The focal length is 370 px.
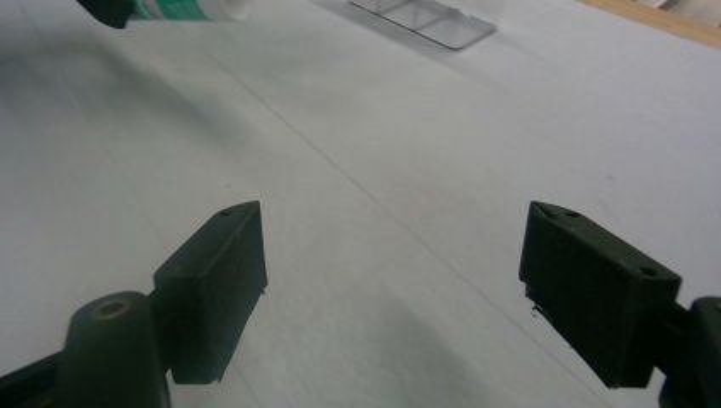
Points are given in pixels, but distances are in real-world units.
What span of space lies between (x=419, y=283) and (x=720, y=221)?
0.506ft

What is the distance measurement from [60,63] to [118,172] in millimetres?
139

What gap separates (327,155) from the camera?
20.8 cm

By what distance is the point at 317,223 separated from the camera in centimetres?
17.9

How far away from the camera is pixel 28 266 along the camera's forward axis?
6.44 inches

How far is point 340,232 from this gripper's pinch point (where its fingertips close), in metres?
0.066

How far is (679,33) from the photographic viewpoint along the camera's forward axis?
0.337 m

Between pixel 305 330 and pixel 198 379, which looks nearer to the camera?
pixel 198 379

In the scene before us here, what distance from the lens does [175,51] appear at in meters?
0.281

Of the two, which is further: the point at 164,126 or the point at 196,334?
the point at 164,126

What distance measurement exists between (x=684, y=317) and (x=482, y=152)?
154mm

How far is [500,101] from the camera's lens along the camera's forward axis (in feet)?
0.789

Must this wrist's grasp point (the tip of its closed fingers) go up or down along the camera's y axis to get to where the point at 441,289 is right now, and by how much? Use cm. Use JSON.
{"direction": "down", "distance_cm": 3.0}

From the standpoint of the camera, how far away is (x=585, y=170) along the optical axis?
0.201 meters

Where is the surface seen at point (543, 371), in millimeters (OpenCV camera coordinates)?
(68, 63, 137)

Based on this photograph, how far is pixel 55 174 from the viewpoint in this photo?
199 millimetres

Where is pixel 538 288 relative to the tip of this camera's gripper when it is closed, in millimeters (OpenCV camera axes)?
(35, 14, -22)

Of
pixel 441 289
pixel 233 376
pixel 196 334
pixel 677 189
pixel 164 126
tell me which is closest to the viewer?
pixel 196 334

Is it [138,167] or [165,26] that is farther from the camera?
[165,26]

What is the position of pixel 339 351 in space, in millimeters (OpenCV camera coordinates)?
(-8, 56, 141)

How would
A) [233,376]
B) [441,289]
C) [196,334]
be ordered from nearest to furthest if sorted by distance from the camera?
[196,334]
[233,376]
[441,289]

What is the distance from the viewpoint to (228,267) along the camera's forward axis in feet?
0.246

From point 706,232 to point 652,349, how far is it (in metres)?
0.158

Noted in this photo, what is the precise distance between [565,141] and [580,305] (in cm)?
16.7

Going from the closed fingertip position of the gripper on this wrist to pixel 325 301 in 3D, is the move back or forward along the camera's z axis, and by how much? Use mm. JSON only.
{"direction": "forward", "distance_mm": 41}

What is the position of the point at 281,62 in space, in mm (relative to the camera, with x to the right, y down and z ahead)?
(-58, -104, 271)

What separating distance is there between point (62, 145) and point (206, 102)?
0.084 m
